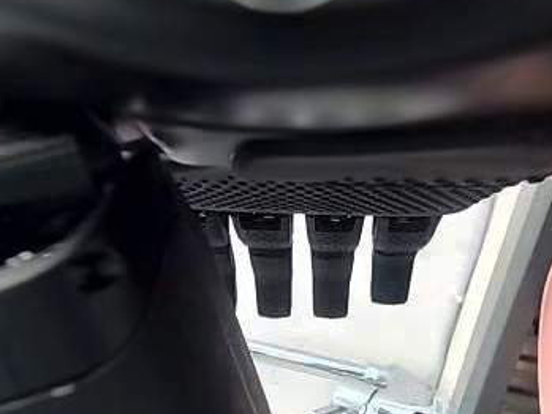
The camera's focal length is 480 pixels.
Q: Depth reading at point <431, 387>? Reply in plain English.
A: I'd say 567mm.
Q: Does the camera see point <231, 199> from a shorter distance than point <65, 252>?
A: Nope.
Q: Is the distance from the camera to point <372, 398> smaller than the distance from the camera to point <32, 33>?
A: Nope.
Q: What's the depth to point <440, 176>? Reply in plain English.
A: Around 65mm.
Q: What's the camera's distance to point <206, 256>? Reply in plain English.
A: It's 67mm away.
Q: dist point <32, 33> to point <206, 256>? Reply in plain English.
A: It comes to 32mm.
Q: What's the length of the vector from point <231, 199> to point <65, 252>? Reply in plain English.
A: Just about 50mm.
